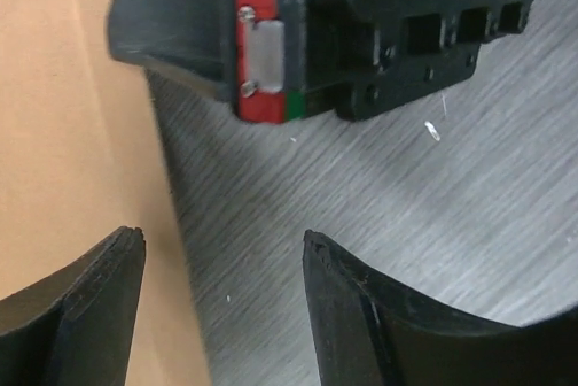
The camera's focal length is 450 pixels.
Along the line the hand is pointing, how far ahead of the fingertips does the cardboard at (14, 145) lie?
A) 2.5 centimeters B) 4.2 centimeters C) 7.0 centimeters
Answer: C)
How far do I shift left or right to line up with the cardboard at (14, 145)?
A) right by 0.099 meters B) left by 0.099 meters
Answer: B)
